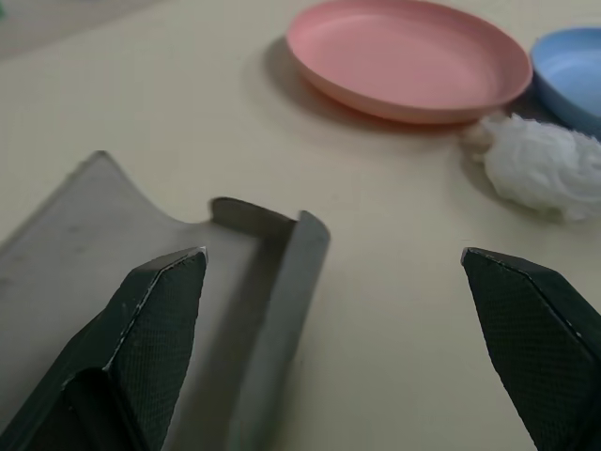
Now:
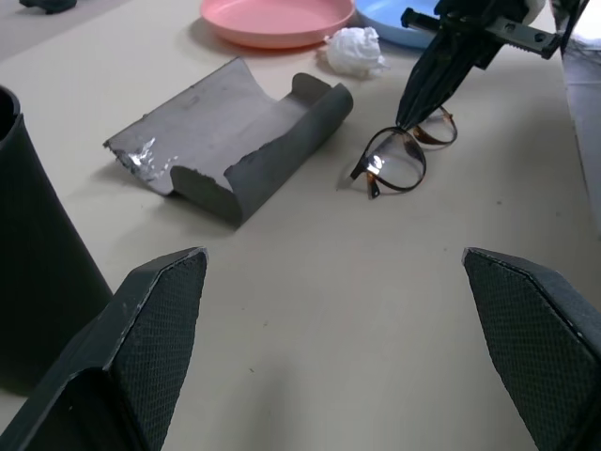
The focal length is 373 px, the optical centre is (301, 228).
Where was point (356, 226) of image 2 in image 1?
out of view
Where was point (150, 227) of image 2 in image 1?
out of view
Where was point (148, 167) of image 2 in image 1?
hidden
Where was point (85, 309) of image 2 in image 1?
out of view
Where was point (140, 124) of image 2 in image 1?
hidden
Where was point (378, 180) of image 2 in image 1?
out of view
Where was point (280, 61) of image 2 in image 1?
[400, 148]
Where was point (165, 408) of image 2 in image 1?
on the gripper
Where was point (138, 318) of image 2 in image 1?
on the gripper
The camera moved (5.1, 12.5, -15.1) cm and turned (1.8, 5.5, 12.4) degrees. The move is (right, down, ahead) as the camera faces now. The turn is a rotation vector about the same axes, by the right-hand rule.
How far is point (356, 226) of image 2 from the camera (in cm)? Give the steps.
In image 1: out of view, so can't triangulate
Depth: about 23.2 cm
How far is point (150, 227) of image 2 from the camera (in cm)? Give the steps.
In image 1: out of view, so can't triangulate
Depth: about 23.3 cm
